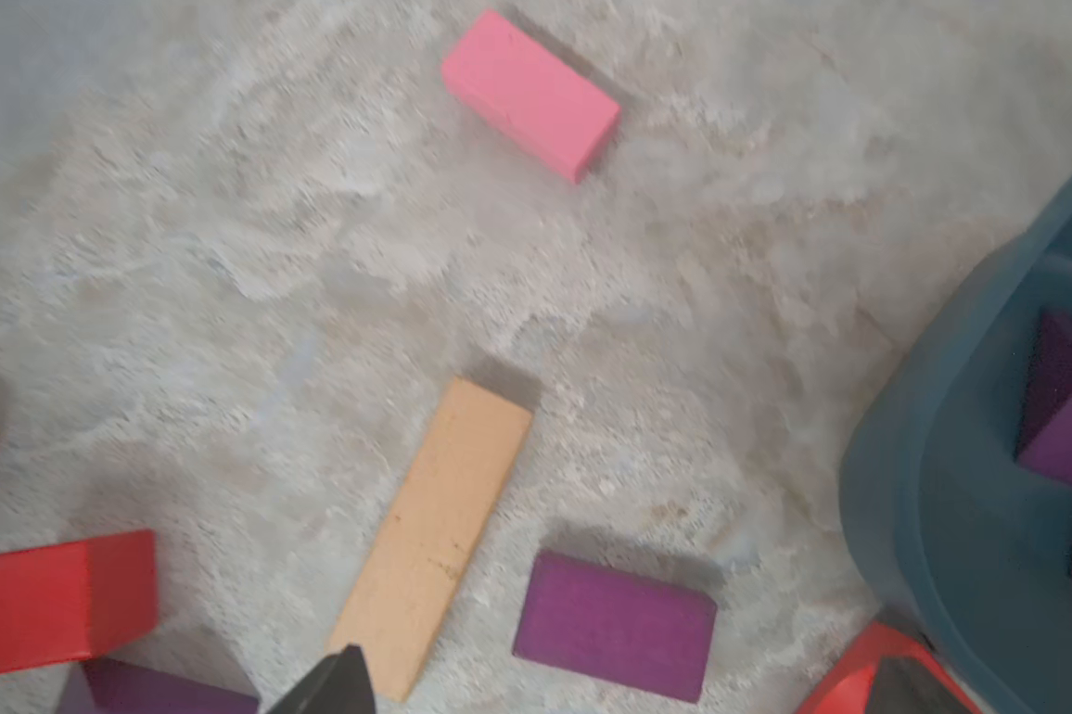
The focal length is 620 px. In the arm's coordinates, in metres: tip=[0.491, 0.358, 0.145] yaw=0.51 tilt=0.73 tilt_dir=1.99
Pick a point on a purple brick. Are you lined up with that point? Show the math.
Purple brick: pixel (615, 625)
Where the gripper would land, going straight down: (600, 576)
Error right in the image ≈ 0.005 m
Error up in the image ≈ -0.013 m
Image right, in the arm's axes = (cos(yaw), sin(yaw)) = (cos(0.51), sin(0.51)) = (0.873, 0.488)
Image up, in the arm's axes = (-sin(yaw), cos(yaw)) = (-0.488, 0.873)
Move = error right × image right + error up × image up = 0.005 × (0.873, 0.488) + (-0.013) × (-0.488, 0.873) = (0.011, -0.009) m
New position = tip + move = (0.491, 0.358) + (0.011, -0.009) = (0.502, 0.349) m
Length of the move = √(0.011² + (-0.009)²) = 0.014 m
Lined up (within 0.02 m)? 0.014 < 0.02, so yes
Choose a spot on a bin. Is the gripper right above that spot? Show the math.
Bin: pixel (910, 431)
Where the gripper would land, going straight down: (600, 576)
Error right in the image ≈ 0.076 m
Error up in the image ≈ 0.039 m
Image right, in the arm's axes = (cos(yaw), sin(yaw)) = (cos(0.51), sin(0.51)) = (0.873, 0.488)
Image up, in the arm's axes = (-sin(yaw), cos(yaw)) = (-0.488, 0.873)
Move = error right × image right + error up × image up = 0.076 × (0.873, 0.488) + 0.039 × (-0.488, 0.873) = (0.047, 0.071) m
New position = tip + move = (0.491, 0.358) + (0.047, 0.071) = (0.538, 0.429) m
Length of the move = √(0.047² + 0.071²) = 0.085 m
Lined up (within 0.02 m)? 0.085 ≥ 0.02, so no
